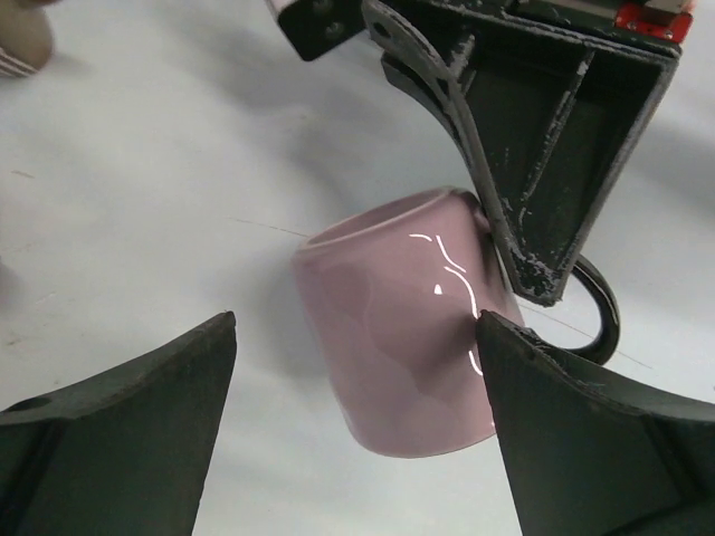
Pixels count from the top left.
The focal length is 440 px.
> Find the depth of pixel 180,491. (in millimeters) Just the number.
104
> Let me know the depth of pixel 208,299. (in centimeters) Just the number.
23.7
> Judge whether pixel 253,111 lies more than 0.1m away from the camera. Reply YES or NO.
YES
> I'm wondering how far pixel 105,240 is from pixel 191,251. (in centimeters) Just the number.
4.6
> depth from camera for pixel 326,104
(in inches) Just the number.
10.1
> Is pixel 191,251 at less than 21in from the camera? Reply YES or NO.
YES
